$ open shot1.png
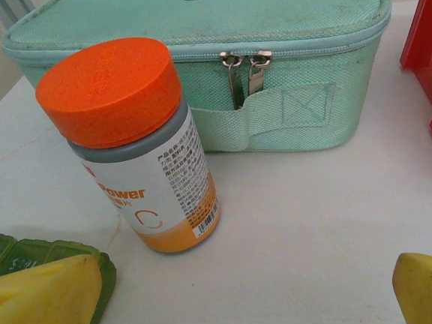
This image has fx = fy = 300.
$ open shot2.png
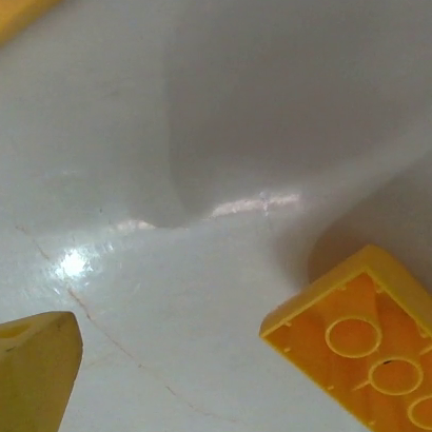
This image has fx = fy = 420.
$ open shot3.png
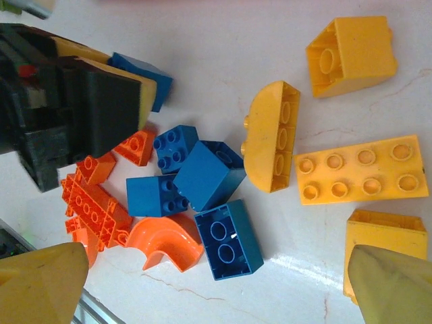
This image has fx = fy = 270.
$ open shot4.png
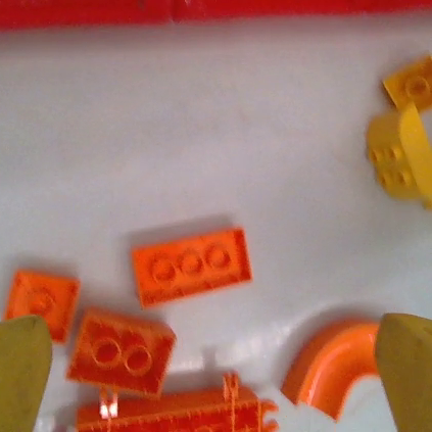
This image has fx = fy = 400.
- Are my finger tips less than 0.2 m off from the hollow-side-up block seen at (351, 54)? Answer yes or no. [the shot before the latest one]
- yes
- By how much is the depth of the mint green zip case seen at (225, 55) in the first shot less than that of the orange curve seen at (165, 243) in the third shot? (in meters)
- 0.068 m
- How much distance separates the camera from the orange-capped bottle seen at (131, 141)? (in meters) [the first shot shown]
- 0.109 m
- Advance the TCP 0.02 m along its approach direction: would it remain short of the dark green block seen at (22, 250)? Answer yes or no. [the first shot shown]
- yes
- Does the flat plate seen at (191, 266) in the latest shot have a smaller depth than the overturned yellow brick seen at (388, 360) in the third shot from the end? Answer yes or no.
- no
